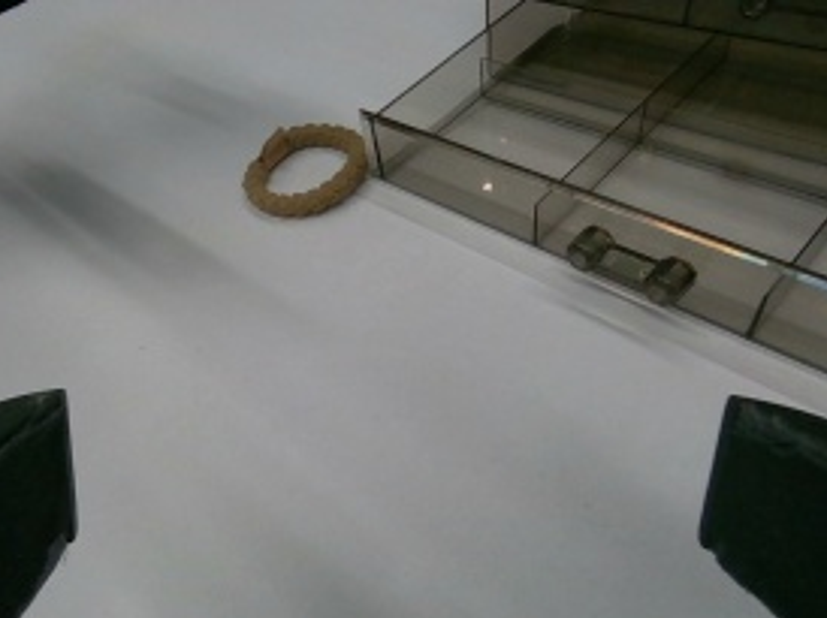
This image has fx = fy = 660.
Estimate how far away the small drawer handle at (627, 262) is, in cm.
18.7
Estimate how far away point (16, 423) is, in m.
0.074
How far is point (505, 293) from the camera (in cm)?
21.5
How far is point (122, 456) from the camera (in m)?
0.207
